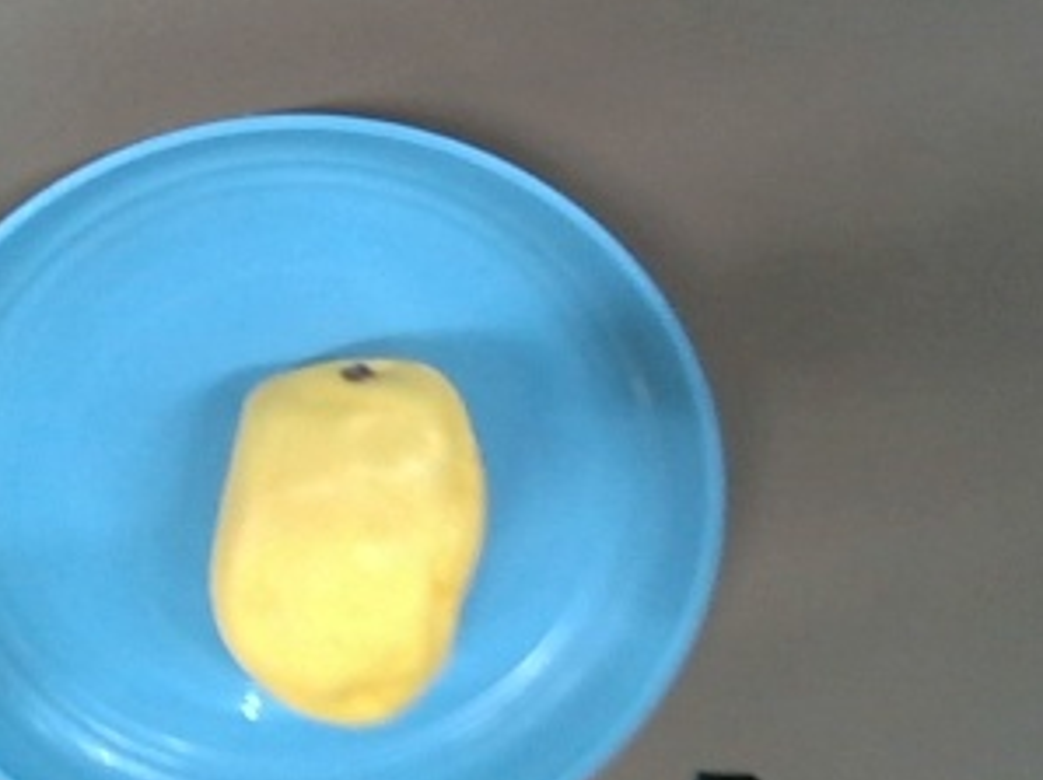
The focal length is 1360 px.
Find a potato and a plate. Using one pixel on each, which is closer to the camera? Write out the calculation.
Potato: pixel (355, 540), depth ≈ 28.9 cm
Plate: pixel (19, 480), depth ≈ 32.3 cm
Compare the depths: 28.9 < 32.3
Closer to the camera: potato
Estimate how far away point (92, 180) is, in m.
0.292
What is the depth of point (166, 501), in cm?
33.0
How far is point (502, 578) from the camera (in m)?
0.339
